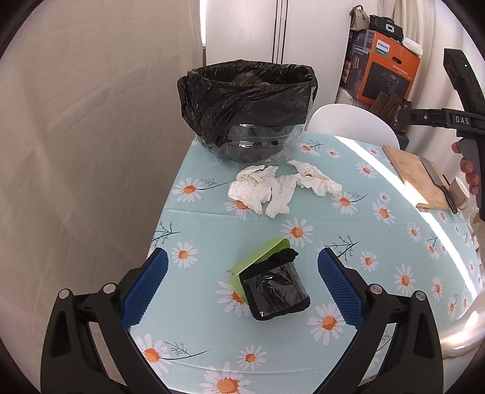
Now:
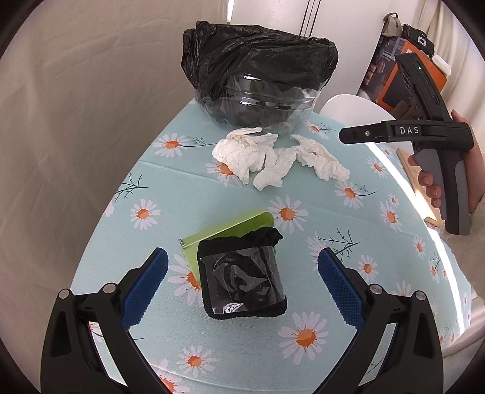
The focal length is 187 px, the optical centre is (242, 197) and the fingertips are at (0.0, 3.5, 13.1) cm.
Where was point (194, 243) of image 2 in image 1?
[240, 272]
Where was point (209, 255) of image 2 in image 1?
[250, 278]
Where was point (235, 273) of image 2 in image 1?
[271, 286]
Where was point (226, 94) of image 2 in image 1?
[228, 140]
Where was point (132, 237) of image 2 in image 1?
[179, 275]
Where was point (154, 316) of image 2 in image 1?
[211, 330]
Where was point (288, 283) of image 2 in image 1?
[307, 285]
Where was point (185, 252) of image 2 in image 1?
[229, 279]
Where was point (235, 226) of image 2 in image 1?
[265, 254]
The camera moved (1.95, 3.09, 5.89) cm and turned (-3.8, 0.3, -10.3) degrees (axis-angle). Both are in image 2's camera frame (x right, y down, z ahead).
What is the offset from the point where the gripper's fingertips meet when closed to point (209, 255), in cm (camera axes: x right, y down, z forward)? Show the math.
Match in image 1: (250, 278)
Lens distortion: small
Without the rotation = (250, 278) rotated by (3.8, -0.3, 10.3) degrees = (236, 264)
Disparity in x = 236 - 209 = 27 px
Pixels from centre = 236 - 242 = -6 px
Depth = (focal length * move right - pixels from centre * move ahead) / disparity = (187 * 1.95 - (-6) * 5.89) / 27 = (364.65 - (-35.34)) / 27 = 399.99 / 27 = 14.8 cm
Right of the camera ~ -2.7 cm
Down from the camera ~ 4.8 cm
From the fingertips = (right, down, depth) - fingertips = (-2.7, 4.8, 14.8) - (0.0, 3.5, 13.1) = (-2.7, 1.3, 1.7) cm
Between the fingers? no
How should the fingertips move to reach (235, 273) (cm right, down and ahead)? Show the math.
Match in image 1: (271, 286)
Lens distortion: too large to triangulate
Depth by eye ~ 13.3 cm
Right of the camera ~ -0.5 cm
Down from the camera ~ 5.7 cm
From the fingertips = (right, down, depth) - fingertips = (-0.5, 5.7, 13.3) - (0.0, 3.5, 13.1) = (-0.5, 2.2, 0.2) cm
Between the fingers? no
